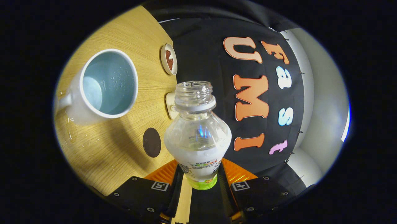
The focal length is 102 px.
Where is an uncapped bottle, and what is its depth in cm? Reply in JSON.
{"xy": [197, 133], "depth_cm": 7.9}
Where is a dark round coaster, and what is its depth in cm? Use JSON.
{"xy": [152, 143], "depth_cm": 29.2}
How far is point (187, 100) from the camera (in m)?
0.074
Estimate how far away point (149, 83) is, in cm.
31.9
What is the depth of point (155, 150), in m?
0.303
